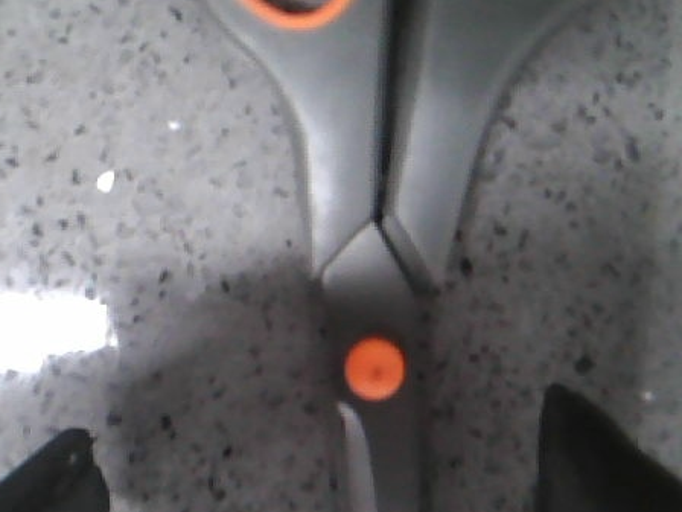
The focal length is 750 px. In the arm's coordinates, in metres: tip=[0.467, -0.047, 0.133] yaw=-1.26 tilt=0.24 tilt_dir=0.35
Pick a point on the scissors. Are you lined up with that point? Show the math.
Scissors: pixel (388, 78)
Going straight down, the gripper lands at: (331, 443)
Offset right in the picture ≈ 0.010 m
Offset up in the picture ≈ 0.062 m
Picture right, in the arm's axes = (cos(yaw), sin(yaw)) = (cos(-1.26), sin(-1.26)) = (0.306, -0.952)
Picture up, in the arm's axes = (-sin(yaw), cos(yaw)) = (0.952, 0.306)
Move = offset right × picture right + offset up × picture up = 0.010 × (0.306, -0.952) + 0.062 × (0.952, 0.306) = (0.062, 0.009) m
New position = tip + move = (0.467, -0.047) + (0.062, 0.009) = (0.529, -0.038) m
Distance to move = √(0.062² + 0.009²) = 0.063 m
Lined up (within 0.02 m)? 0.063 ≥ 0.02, so no
